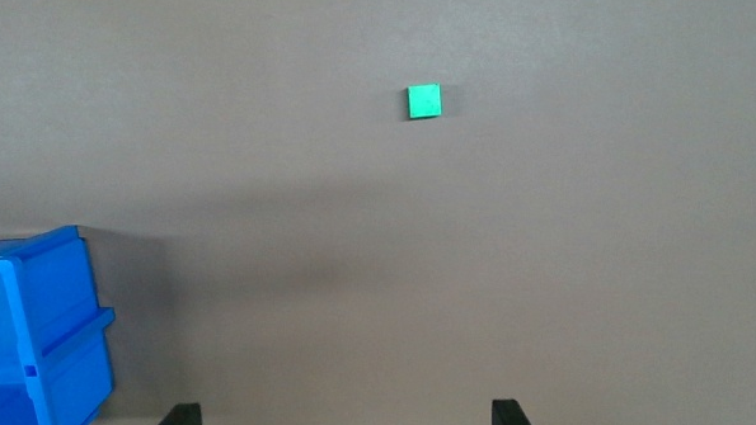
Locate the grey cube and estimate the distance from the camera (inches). Not visible
Is the green cube near (x=423, y=99) right of the gripper or left of it? right
